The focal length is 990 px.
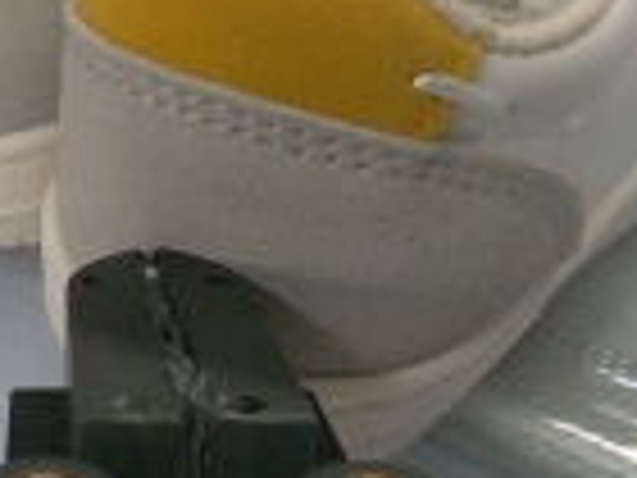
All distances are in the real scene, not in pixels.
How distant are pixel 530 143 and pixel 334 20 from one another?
2.1 centimetres

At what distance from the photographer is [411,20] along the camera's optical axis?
84 mm

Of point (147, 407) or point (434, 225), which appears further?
point (434, 225)

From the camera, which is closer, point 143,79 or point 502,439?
point 143,79

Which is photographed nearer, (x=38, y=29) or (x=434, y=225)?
(x=434, y=225)

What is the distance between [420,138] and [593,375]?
70 millimetres

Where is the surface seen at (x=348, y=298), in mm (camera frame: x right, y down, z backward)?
(2, 6, -95)

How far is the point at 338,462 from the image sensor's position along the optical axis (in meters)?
0.08

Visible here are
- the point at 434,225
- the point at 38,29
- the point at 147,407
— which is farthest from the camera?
the point at 38,29

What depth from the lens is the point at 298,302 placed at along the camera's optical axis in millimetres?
96

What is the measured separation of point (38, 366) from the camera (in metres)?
0.15

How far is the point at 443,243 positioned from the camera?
9.4 centimetres

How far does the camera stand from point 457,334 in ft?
0.34

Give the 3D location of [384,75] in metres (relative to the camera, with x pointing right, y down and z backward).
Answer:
(0.005, -0.013, -0.085)

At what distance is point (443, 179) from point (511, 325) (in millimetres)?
22

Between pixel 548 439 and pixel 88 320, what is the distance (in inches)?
3.11

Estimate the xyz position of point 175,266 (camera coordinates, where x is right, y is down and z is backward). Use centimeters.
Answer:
(-1.4, 0.3, -9.3)

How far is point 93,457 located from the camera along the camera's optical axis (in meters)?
0.07

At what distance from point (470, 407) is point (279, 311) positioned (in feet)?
0.19

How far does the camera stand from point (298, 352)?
0.10 metres

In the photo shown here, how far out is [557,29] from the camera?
0.09 metres

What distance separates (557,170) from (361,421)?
0.03 metres

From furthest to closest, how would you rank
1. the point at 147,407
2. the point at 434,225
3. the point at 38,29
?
the point at 38,29 > the point at 434,225 > the point at 147,407
